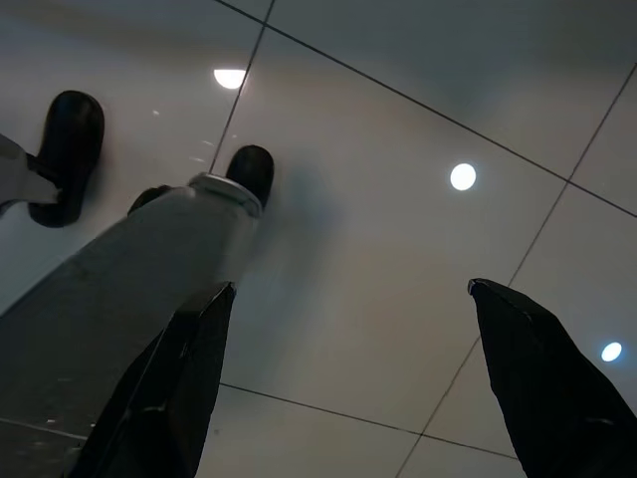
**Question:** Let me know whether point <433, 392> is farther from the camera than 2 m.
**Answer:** No.

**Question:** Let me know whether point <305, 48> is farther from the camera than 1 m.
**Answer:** No.

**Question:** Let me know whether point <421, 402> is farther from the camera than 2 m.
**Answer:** No.

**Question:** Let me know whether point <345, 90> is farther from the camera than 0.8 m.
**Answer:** No.

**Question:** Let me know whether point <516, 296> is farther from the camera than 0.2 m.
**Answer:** No.

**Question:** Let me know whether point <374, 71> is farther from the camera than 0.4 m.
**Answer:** Yes.

